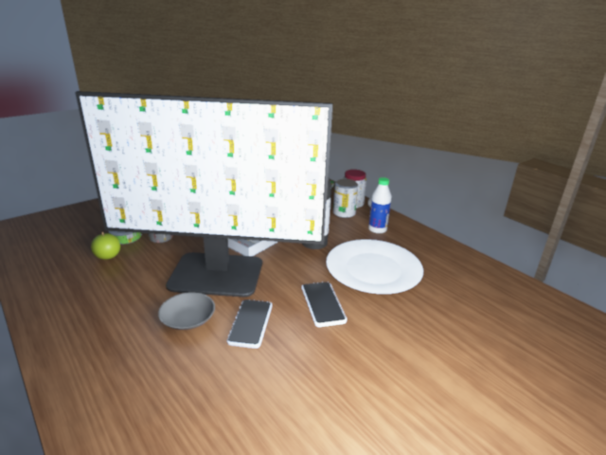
Q1. the bottle at (x=380, y=207) or the bowl at (x=187, y=311) nearer to camera
A1. the bowl

Q2. I'd like the distance from the camera to the phone at (x=323, y=304).
A2. 1014 millimeters

Q3. Under 2000 millimeters from the camera, the monitor at (x=209, y=176)? True or false?
A3. true

Q4. Is it the case that pixel (x=374, y=244) lies farther from the camera than pixel (x=345, y=317)? True or false?
A4. true

Q5. is pixel (x=544, y=349) further away than 2100 millimeters from cam
True or false?
A5. false

Q6. What depth would a depth sensor at the camera report for pixel (x=456, y=237)?
A6. 2644 millimeters

Q7. Is it pixel (x=197, y=267) or pixel (x=149, y=141) that's closer to the camera?
A7. pixel (x=149, y=141)

Q8. For this image, determine the depth of pixel (x=375, y=282).
A8. 1103 millimeters

